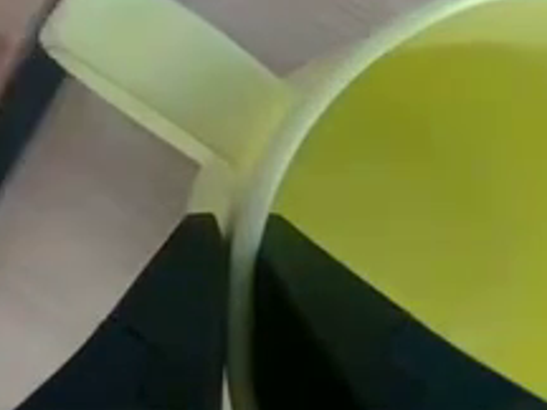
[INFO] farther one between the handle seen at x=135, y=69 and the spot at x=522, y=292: the spot at x=522, y=292
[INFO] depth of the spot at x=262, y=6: 19.6 centimeters
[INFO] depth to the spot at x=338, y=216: 16.1 centimeters
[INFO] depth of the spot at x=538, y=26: 12.4 centimeters
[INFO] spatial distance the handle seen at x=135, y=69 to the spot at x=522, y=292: 8.5 centimeters
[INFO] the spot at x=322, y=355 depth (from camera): 7.2 centimeters
